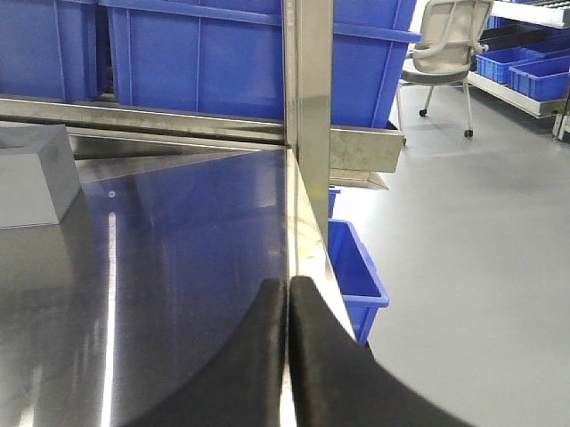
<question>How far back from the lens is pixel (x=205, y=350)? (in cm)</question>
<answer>around 29.7 cm</answer>
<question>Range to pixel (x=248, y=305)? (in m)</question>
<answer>around 0.337 m</answer>
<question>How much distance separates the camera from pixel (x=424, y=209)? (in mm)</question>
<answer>around 2061 mm</answer>
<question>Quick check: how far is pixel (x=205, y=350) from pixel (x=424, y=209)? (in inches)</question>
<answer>around 75.0 in</answer>
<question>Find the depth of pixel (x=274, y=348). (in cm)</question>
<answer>around 8.2 cm</answer>
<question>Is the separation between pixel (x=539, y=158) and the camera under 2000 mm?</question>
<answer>no</answer>
